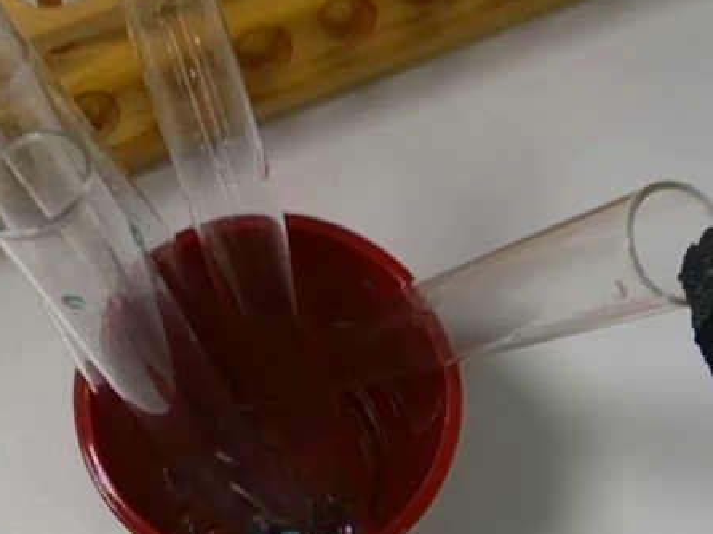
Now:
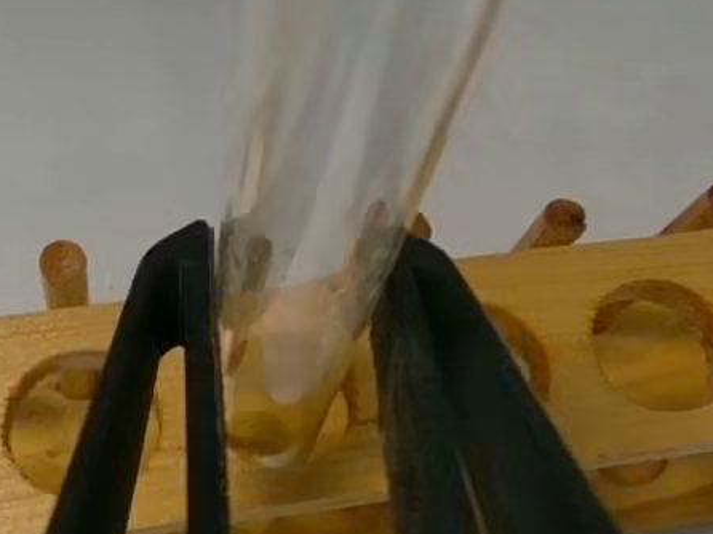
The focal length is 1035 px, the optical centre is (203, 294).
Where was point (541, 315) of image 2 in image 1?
out of view
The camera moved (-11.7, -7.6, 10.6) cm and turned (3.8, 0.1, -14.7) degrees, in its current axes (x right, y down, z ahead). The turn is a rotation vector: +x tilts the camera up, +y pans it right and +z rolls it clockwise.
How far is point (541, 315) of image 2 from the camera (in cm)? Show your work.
Match in image 1: out of view, so can't triangulate
Depth ≈ 15.8 cm
